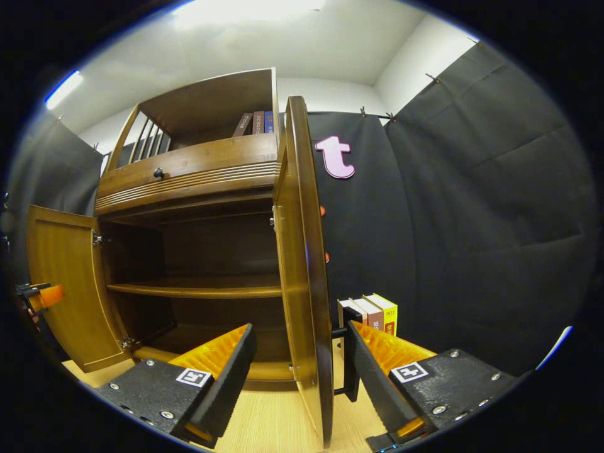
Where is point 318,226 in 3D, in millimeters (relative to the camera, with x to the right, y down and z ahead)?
(10, 0, 116)

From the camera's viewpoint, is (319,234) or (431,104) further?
(431,104)

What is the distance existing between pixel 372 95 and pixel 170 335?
290.9 centimetres

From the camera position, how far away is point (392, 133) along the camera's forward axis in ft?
3.575

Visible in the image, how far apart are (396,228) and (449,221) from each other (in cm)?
28.9

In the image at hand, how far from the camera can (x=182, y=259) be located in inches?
29.54

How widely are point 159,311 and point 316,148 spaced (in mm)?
1205

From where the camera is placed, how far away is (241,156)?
413 mm

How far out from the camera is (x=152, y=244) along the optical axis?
0.724 metres

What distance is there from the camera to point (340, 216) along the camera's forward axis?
961 mm

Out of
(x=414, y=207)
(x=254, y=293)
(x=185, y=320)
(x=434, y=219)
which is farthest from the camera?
(x=414, y=207)

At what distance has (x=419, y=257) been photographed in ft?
3.009

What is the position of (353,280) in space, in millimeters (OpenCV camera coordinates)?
(245, 292, 907)

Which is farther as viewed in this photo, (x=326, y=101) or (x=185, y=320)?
(x=326, y=101)

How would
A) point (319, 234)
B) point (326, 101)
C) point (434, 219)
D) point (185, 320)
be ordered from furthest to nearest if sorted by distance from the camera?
point (326, 101) > point (434, 219) > point (185, 320) > point (319, 234)

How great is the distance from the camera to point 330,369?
10.4 cm

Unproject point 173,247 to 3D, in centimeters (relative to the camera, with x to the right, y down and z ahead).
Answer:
(-56.2, 10.2, 75.6)

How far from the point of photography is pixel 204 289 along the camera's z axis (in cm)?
44.7

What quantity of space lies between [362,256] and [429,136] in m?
0.811

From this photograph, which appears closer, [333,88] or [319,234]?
[319,234]

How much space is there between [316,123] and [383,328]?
3.940 feet

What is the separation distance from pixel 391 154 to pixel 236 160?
3.214ft

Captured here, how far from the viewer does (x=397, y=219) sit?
3.181 ft
